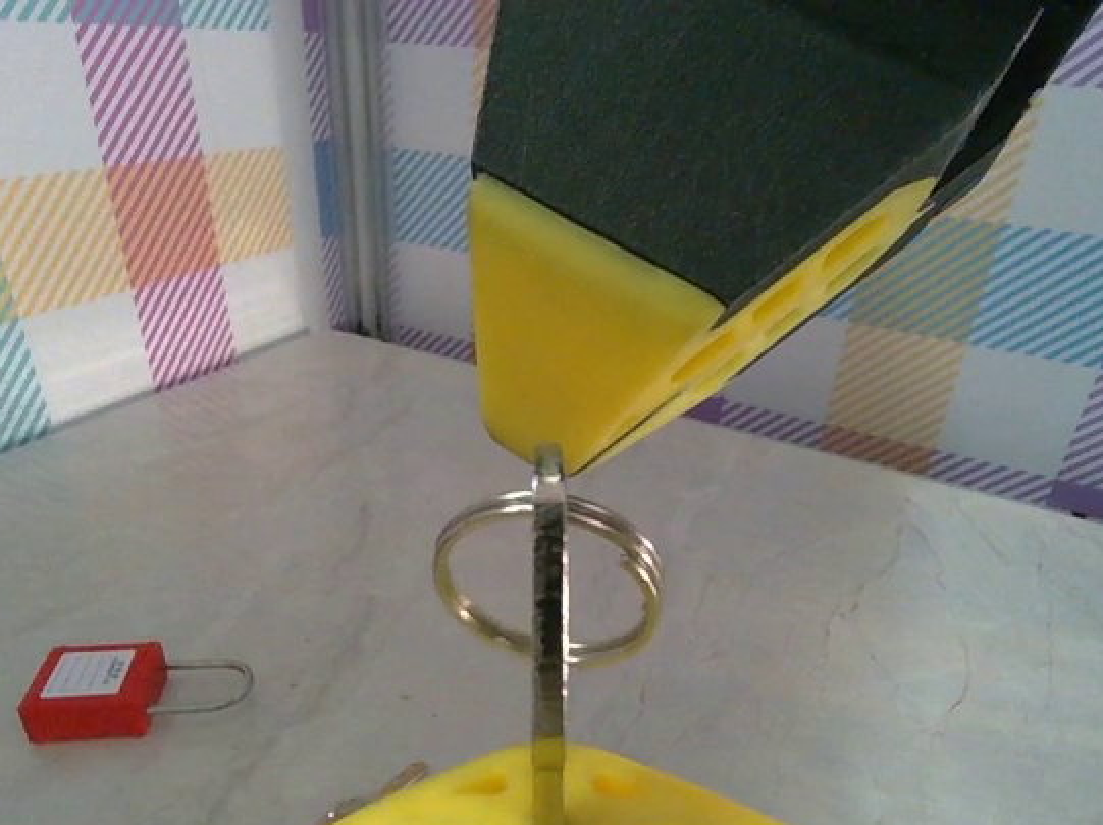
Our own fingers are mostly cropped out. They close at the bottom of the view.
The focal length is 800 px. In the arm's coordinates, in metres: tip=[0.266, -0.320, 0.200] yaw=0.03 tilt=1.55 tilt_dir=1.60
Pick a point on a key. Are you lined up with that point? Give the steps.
Key: pixel (549, 693)
Where the gripper would land if it went straight down: (549, 794)
Offset right in the picture ≈ -0.001 m
Offset up in the picture ≈ -0.012 m (measured in the arm's xy plane; from this camera angle, the point appears above the landing spot)
Picture right, in the arm's axes = (cos(yaw), sin(yaw)) = (cos(0.03), sin(0.03)) = (1.000, 0.030)
Picture up, in the arm's axes = (-sin(yaw), cos(yaw)) = (-0.030, 1.000)
Move = offset right × picture right + offset up × picture up = -0.001 × (1.000, 0.030) + (-0.012) × (-0.030, 1.000) = (-0.001, -0.012) m
Goal = tip + move = (0.266, -0.320) + (-0.001, -0.012) = (0.265, -0.332) m
Length of the move = √((-0.001)² + (-0.012)²) = 0.012 m
Lined up (within 0.02 m)? 0.012 < 0.02, so yes
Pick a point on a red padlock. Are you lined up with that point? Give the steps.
Red padlock: pixel (94, 691)
Where the gripper would land if it went straight down: (549, 794)
Offset right in the picture ≈ -0.176 m
Offset up in the picture ≈ 0.184 m
Picture right, in the arm's axes = (cos(yaw), sin(yaw)) = (cos(0.03), sin(0.03)) = (1.000, 0.030)
Picture up, in the arm's axes = (-sin(yaw), cos(yaw)) = (-0.030, 1.000)
Move = offset right × picture right + offset up × picture up = -0.176 × (1.000, 0.030) + 0.184 × (-0.030, 1.000) = (-0.182, 0.179) m
Goal = tip + move = (0.266, -0.320) + (-0.182, 0.179) = (0.084, -0.141) m
Length of the move = √((-0.182)² + 0.179²) = 0.255 m
Lined up (within 0.02 m)? 0.255 ≥ 0.02, so no
